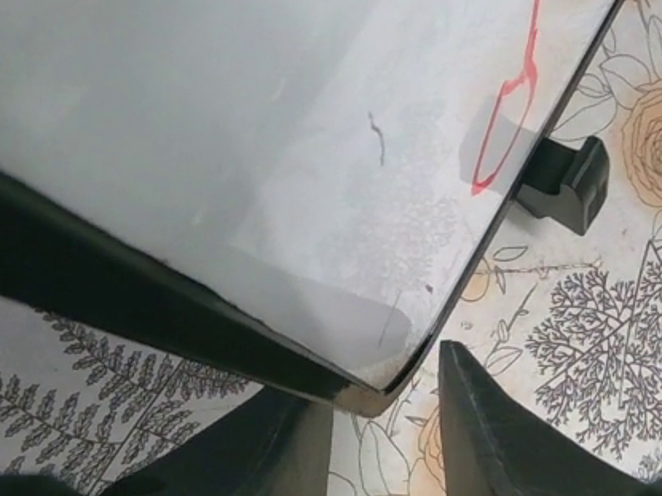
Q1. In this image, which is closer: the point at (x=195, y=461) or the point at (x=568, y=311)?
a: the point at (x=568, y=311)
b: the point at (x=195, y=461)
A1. b

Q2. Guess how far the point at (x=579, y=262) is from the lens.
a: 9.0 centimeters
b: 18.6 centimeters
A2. b

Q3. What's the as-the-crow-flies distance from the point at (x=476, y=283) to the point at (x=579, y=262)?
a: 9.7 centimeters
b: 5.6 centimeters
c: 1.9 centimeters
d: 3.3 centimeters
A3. d

